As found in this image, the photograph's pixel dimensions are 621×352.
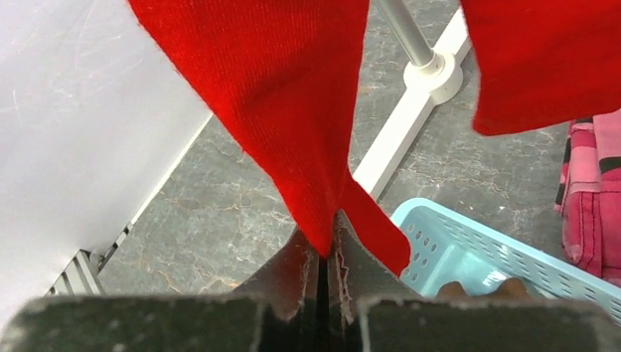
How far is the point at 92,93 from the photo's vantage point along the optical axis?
638mm

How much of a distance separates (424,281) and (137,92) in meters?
0.527

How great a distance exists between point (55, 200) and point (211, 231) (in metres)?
0.284

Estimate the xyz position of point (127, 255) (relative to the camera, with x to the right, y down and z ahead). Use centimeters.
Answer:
(-26.8, 11.6, 64.4)

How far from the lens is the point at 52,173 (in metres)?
0.651

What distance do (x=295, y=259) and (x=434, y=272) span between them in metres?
0.302

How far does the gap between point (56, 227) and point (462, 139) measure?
620 mm

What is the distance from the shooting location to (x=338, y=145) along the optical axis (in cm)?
10.4

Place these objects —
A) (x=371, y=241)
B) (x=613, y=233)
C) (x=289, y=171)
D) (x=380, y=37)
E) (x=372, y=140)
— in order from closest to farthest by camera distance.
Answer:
1. (x=289, y=171)
2. (x=371, y=241)
3. (x=613, y=233)
4. (x=372, y=140)
5. (x=380, y=37)

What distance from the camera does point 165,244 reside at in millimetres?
607

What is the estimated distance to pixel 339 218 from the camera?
129mm

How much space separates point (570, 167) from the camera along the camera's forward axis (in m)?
0.309

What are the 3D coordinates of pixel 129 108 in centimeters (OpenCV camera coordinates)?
(-28.0, -10.4, 67.8)

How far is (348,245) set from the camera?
0.107 metres

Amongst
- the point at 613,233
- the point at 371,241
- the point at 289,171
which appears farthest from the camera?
the point at 613,233

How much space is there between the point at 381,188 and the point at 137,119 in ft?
1.451

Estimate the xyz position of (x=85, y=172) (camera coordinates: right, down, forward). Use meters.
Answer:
(-0.347, -0.005, 0.678)

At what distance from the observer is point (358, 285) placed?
8.2 cm

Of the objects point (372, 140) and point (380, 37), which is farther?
point (380, 37)

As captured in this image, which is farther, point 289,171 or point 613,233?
point 613,233

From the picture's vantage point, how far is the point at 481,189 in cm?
38.4

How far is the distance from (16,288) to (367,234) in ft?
2.404

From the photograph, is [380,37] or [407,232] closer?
[407,232]
